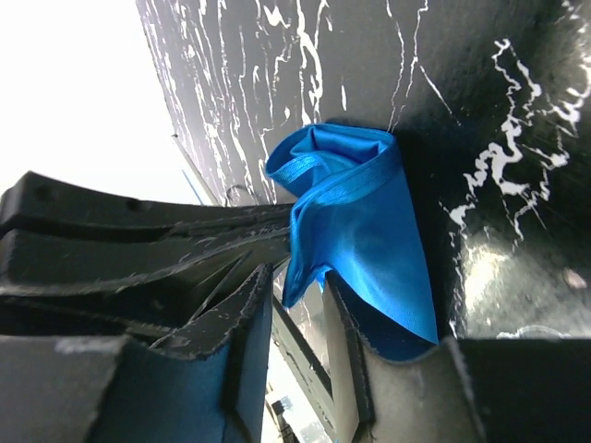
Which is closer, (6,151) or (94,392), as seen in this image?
(94,392)

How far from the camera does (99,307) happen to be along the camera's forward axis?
138 millimetres

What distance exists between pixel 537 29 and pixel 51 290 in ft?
0.502

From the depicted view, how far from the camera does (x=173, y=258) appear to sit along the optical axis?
14.2 cm

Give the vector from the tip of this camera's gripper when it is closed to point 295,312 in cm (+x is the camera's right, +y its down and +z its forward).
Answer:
(-0.3, 7.2, 23.2)

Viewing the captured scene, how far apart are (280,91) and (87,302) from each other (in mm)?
140

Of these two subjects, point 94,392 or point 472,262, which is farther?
point 472,262

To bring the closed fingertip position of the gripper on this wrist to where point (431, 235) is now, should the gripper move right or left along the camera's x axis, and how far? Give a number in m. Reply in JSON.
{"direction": "right", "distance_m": 0.052}

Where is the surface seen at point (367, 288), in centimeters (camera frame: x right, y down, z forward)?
(2.9, 2.6, 15.1)

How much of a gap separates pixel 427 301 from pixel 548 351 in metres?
0.117

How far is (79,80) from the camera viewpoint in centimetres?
54.9

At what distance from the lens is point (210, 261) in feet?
0.506

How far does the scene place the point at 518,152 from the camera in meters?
0.092

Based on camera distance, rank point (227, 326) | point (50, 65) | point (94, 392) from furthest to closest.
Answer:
point (50, 65) > point (227, 326) > point (94, 392)

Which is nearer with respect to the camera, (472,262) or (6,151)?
(472,262)

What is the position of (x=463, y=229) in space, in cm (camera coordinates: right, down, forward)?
(5.5, 0.1, 12.0)

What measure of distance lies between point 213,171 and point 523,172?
40.6cm

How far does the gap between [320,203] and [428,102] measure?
0.159 feet

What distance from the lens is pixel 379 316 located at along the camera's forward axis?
0.091 meters

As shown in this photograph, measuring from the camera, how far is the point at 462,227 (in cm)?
12.0

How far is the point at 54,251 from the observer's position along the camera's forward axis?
0.125m

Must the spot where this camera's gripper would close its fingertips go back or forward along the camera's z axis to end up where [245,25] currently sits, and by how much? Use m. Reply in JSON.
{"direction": "forward", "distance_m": 0.056}

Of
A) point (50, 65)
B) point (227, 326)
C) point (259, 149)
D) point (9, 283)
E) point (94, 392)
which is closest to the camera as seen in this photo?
point (94, 392)

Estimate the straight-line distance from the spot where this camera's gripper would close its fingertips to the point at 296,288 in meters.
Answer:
0.009

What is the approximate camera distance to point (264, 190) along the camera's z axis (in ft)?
0.976

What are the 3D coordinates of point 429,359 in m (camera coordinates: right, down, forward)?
(0.012, 0.013, 0.034)

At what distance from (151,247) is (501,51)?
131 millimetres
